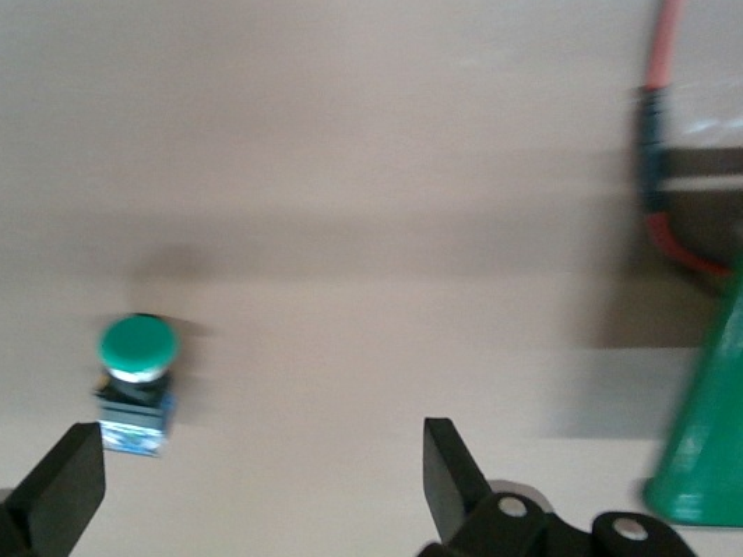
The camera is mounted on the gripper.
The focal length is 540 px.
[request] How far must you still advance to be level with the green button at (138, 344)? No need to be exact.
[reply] 11cm.
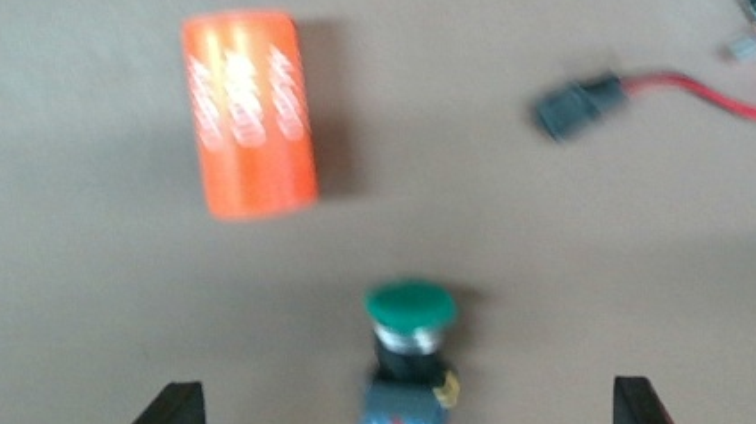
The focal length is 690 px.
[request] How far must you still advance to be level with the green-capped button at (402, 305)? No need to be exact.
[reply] 13cm.
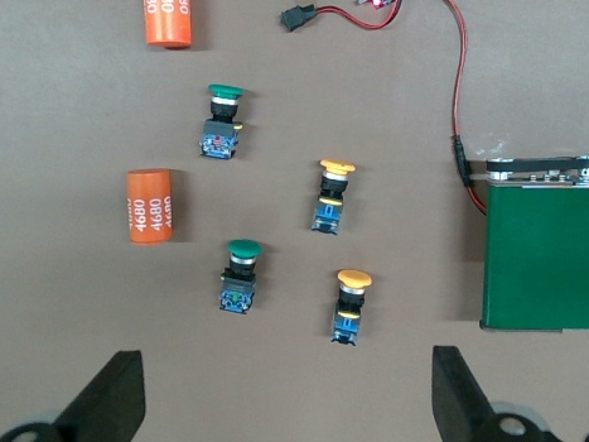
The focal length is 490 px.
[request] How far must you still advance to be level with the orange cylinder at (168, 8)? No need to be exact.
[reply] 35cm.
